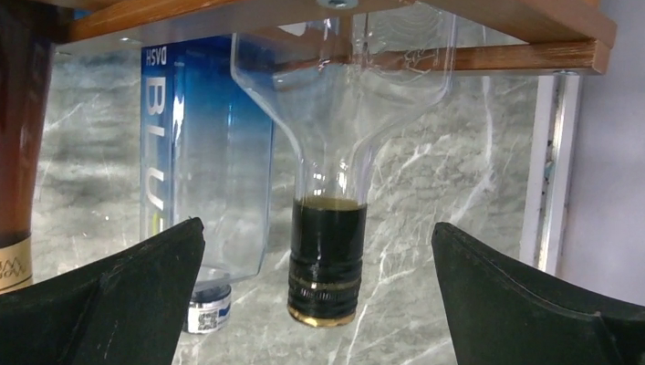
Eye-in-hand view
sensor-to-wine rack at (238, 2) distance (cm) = 7.8
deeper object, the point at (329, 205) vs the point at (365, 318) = point at (365, 318)
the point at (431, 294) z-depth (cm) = 31.3
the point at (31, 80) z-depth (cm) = 16.4
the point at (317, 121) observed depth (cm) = 13.9
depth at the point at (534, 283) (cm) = 8.3
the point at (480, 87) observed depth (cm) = 28.4
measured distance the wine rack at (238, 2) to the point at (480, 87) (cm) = 24.7
